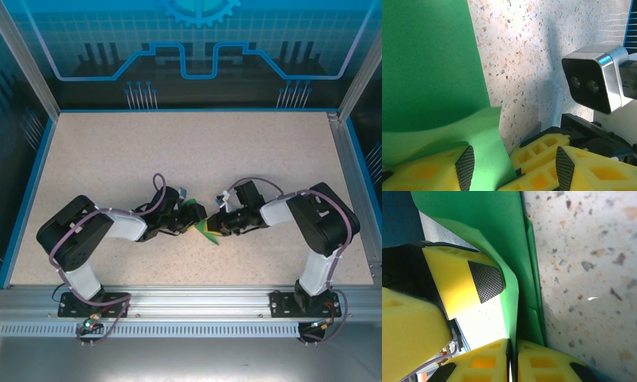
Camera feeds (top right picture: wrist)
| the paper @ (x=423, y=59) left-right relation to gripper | left |
